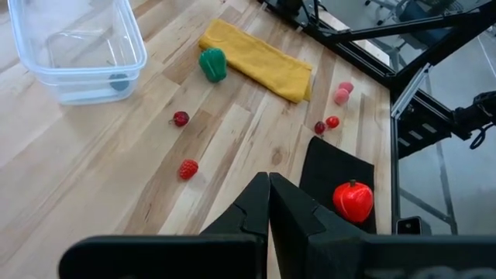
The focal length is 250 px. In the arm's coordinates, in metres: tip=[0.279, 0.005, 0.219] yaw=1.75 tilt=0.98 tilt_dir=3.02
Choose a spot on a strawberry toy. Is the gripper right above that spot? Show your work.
Strawberry toy: pixel (188, 169)
Spot straight below the gripper: (177, 258)
Error right in the picture ≈ -0.004 m
Error up in the picture ≈ 0.104 m
Picture right, in the arm's axes = (cos(yaw), sin(yaw)) = (cos(1.75), sin(1.75)) = (-0.178, 0.984)
Picture up, in the arm's axes = (-sin(yaw), cos(yaw)) = (-0.984, -0.178)
Move = error right × picture right + error up × picture up = -0.004 × (-0.178, 0.984) + 0.104 × (-0.984, -0.178) = (-0.102, -0.022) m
Goal = tip + move = (0.279, 0.005) + (-0.102, -0.022) = (0.177, -0.017) m
Distance to move = √((-0.102)² + (-0.022)²) = 0.104 m
Lined up (within 0.02 m)? 0.104 ≥ 0.02, so no
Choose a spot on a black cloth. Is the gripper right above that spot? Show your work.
Black cloth: pixel (331, 167)
Spot straight below the gripper: (177, 258)
Error right in the picture ≈ 0.243 m
Error up in the picture ≈ 0.160 m
Picture right, in the arm's axes = (cos(yaw), sin(yaw)) = (cos(1.75), sin(1.75)) = (-0.178, 0.984)
Picture up, in the arm's axes = (-sin(yaw), cos(yaw)) = (-0.984, -0.178)
Move = error right × picture right + error up × picture up = 0.243 × (-0.178, 0.984) + 0.160 × (-0.984, -0.178) = (-0.201, 0.211) m
Goal = tip + move = (0.279, 0.005) + (-0.201, 0.211) = (0.078, 0.216) m
Distance to move = √((-0.201)² + 0.211²) = 0.291 m
Lined up (within 0.02 m)? 0.291 ≥ 0.02, so no
